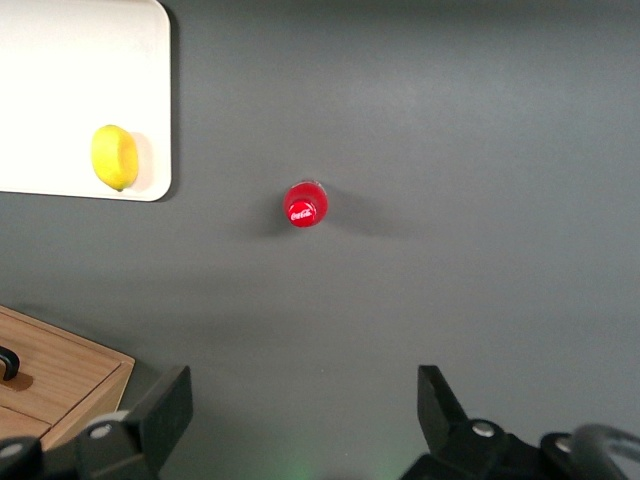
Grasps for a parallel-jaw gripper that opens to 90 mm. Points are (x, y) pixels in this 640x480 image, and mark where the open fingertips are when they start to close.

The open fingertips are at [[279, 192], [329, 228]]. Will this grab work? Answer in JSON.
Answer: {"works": true}

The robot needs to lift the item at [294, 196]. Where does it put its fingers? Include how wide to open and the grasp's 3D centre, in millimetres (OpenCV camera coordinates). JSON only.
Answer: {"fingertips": [[275, 232], [330, 182]], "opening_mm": 80, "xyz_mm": [-23, -36, 415]}

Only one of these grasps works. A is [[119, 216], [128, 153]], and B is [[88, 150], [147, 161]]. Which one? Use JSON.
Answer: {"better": "B", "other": "finger_hits_object"}

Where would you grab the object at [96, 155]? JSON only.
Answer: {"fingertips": [[86, 160], [149, 156]]}

